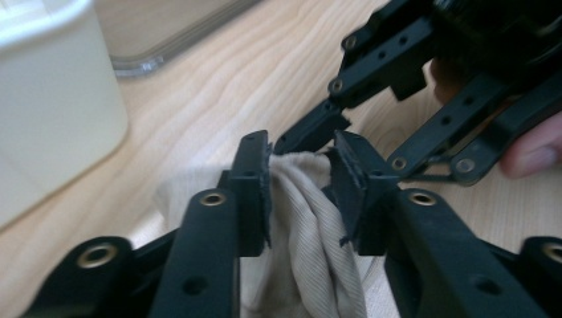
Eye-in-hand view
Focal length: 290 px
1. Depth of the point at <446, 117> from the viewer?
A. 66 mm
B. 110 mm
B.
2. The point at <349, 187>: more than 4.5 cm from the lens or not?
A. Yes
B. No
A.
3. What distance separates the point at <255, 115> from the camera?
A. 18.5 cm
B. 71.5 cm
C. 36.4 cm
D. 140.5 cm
A.
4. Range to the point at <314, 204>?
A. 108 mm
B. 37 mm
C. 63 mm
A.
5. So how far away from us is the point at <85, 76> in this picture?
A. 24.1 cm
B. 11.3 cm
B.
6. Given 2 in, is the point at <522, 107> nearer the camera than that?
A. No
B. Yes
A.
